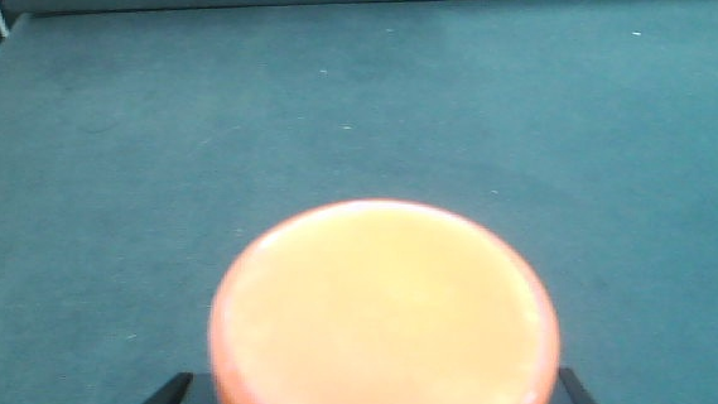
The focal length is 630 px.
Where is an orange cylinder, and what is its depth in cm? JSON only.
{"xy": [385, 362], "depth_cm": 7.9}
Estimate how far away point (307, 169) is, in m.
0.618
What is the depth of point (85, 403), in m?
0.433
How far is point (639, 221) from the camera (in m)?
0.561
